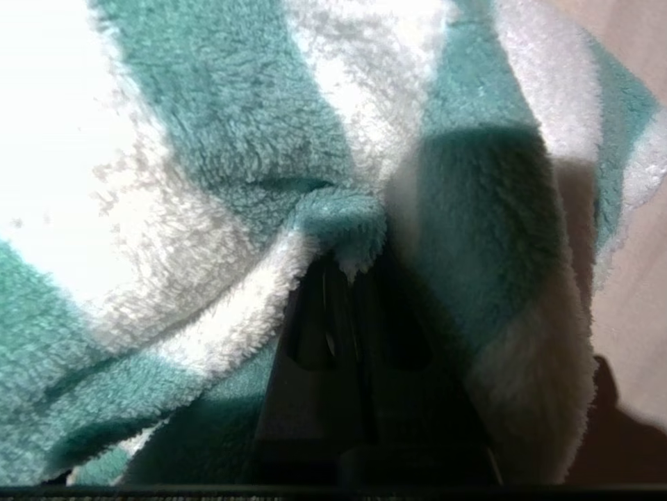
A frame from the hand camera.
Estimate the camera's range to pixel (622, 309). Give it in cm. The camera is 14.5 cm from pixel (622, 309).
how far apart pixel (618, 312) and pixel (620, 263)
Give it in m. About 0.016 m.
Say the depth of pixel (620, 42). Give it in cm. Roughly 13.8 cm from the viewpoint.
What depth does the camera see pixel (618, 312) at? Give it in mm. It's 145 mm away.
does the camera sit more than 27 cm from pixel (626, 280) nope
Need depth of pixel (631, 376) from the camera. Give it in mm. Approximately 146 mm.
